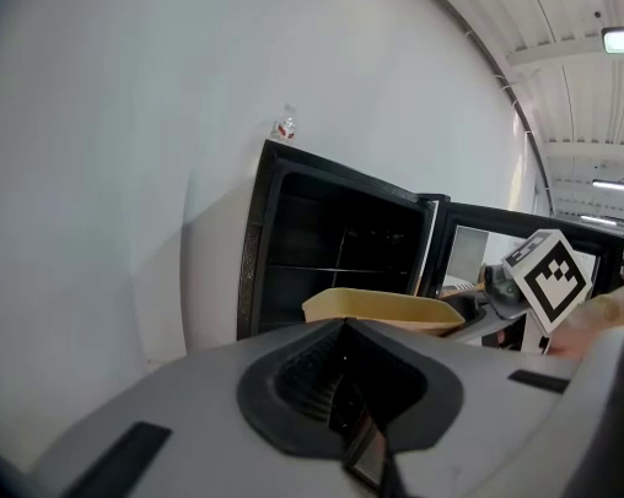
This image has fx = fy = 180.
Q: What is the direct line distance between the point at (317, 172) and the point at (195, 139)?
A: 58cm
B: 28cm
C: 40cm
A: C
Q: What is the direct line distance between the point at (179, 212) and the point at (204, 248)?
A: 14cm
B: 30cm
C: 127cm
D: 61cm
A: A
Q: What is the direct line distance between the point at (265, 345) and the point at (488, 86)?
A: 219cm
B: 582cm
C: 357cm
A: A
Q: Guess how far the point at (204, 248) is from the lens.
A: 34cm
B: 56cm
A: B
